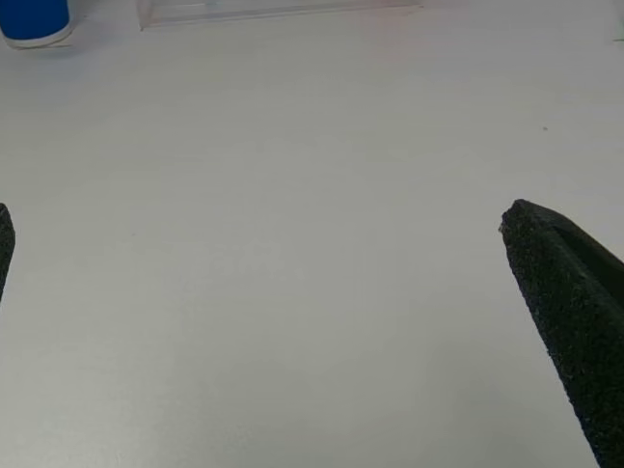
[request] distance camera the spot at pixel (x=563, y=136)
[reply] approx. 38.2 centimeters
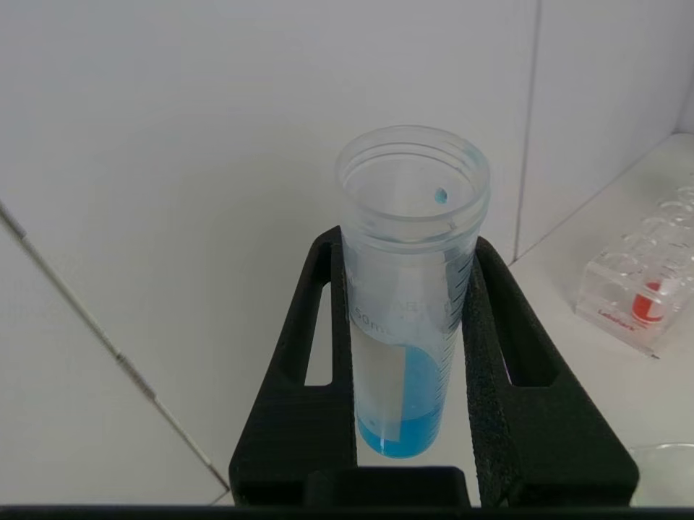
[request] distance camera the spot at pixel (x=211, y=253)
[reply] approx. 28.9 centimeters
